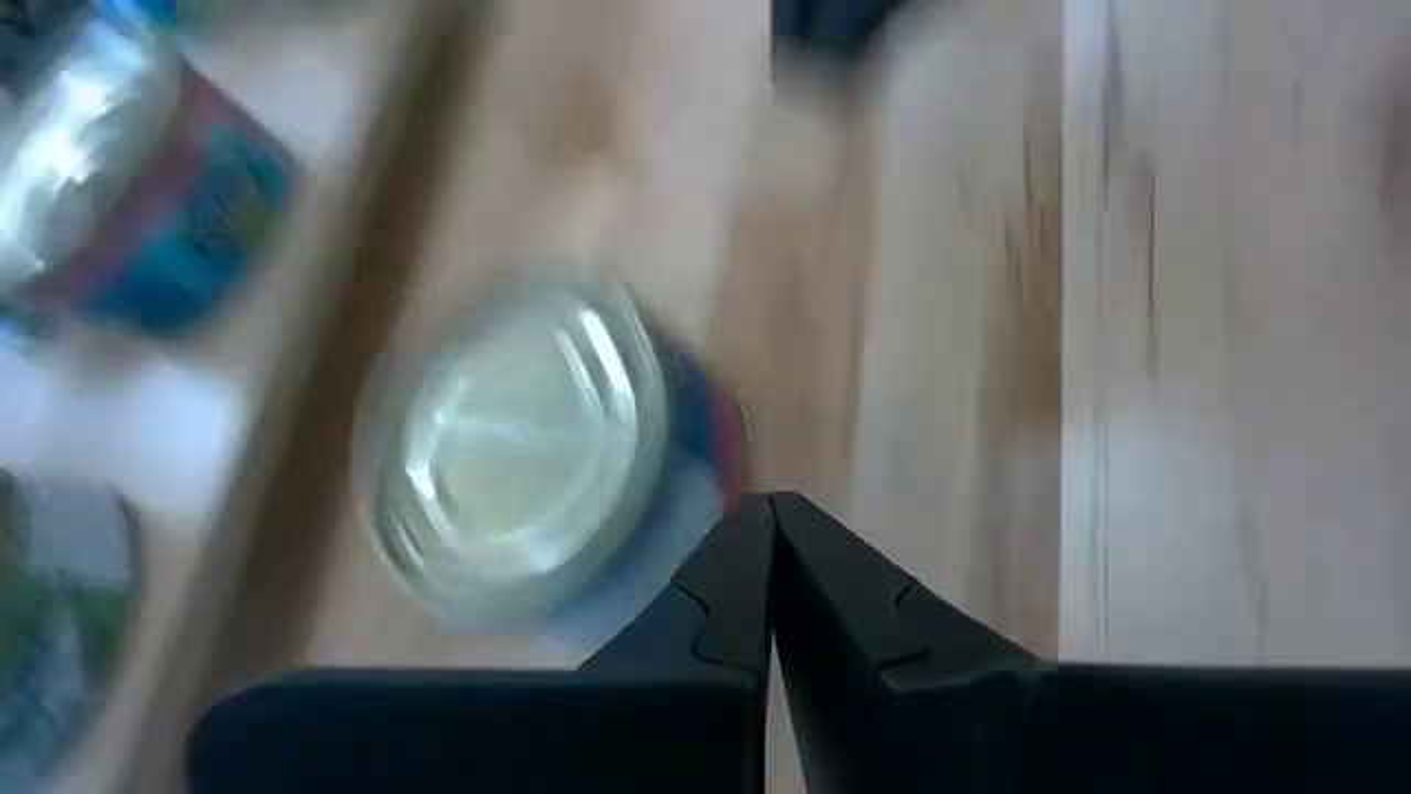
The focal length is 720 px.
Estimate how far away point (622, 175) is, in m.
0.22
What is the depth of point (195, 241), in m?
0.19
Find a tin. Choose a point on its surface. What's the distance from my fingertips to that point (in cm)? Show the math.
Where the fingertips would meet: at (776, 528), depth ≈ 11.0 cm
Tin: at (552, 444), depth ≈ 14.4 cm
Ahead = object depth - fingertip depth = 14.4 - 11.0 = 3.4 cm
Right of the fingertips ≈ -4.2 cm
Down from the fingertips ≈ -1.1 cm
Total distance = √(ahead² + right² + down²) = √(3.4² + (-4.2)² + (-1.1)²) = 5.5 cm
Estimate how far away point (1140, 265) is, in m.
0.15
